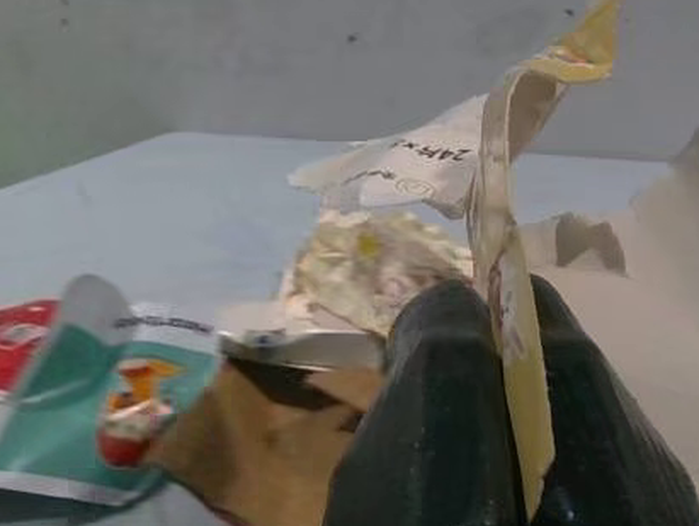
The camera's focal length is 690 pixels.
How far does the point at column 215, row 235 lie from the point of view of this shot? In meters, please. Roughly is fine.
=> ~0.51m
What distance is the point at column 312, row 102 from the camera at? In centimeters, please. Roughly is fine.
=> ~88cm
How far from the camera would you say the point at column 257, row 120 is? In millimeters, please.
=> ~898mm
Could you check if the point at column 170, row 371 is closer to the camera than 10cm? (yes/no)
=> No
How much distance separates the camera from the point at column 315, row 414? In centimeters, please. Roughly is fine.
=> ~28cm
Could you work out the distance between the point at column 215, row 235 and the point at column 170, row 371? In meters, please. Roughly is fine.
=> ~0.25m
